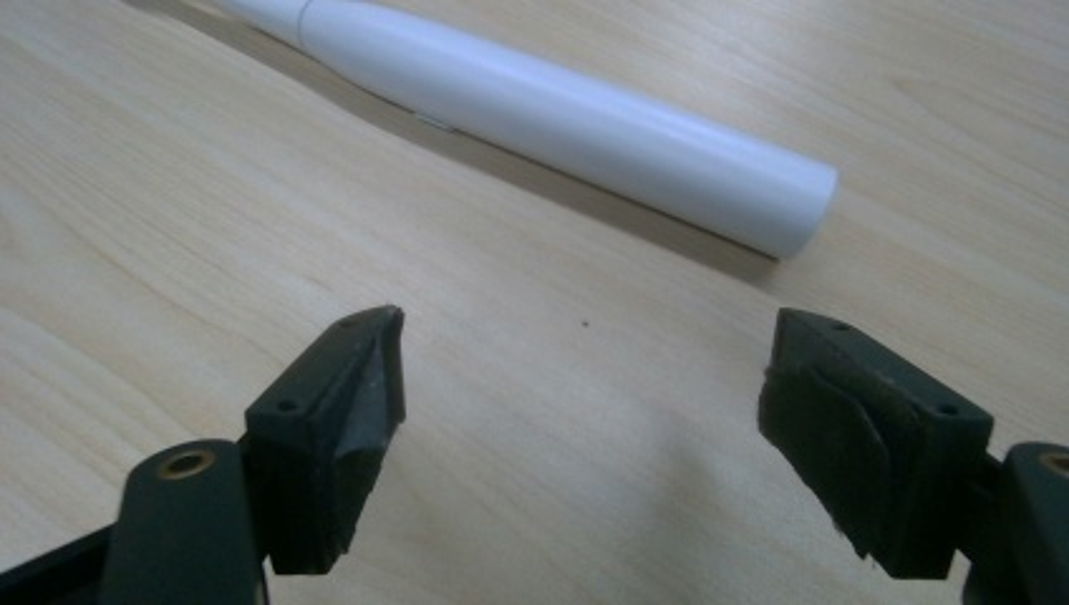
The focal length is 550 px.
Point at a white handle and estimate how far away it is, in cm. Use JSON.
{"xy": [699, 170], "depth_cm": 14.1}
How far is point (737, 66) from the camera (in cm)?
19.1
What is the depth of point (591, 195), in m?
0.160
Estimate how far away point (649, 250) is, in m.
0.152
